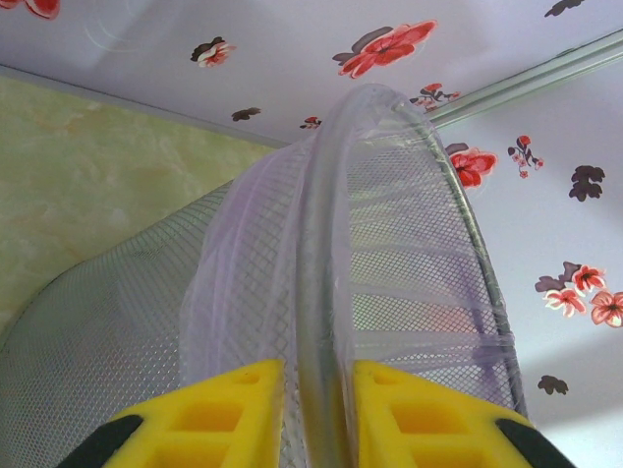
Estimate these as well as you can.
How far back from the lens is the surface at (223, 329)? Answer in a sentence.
It's roughly 12 centimetres from the lens.
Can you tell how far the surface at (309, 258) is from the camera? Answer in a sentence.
It's 10 centimetres away.
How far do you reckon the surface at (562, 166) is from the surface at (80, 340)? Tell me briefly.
Roughly 70 centimetres.
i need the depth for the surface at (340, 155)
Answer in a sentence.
I'd say 12 centimetres.
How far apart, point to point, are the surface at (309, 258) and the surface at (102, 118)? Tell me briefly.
Straight line: 36 centimetres.
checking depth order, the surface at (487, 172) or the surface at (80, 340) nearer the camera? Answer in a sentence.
The surface at (80, 340) is in front.
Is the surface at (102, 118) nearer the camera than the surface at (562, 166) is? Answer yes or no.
yes
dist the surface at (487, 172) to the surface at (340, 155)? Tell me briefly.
64 centimetres
